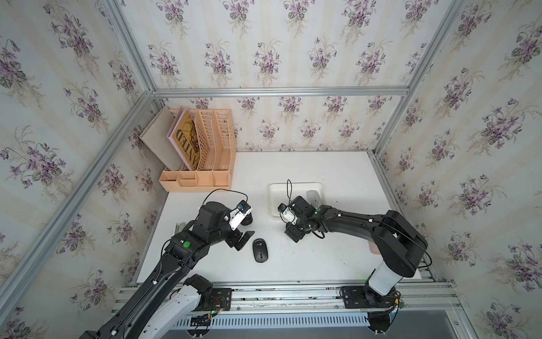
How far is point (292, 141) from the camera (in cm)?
122.8
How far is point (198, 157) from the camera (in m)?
1.075
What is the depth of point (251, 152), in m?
1.256
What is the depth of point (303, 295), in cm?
76.1
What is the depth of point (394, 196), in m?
1.088
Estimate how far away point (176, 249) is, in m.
0.494
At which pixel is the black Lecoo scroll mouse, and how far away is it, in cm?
(260, 246), 85.2 cm
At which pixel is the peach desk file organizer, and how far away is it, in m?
(196, 149), 1.066 m
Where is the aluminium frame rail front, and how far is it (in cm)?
(426, 296), 76.2 cm
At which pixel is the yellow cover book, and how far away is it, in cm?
(184, 136), 96.6 cm
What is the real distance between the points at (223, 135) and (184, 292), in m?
0.797
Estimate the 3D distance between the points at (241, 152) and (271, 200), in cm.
40.0
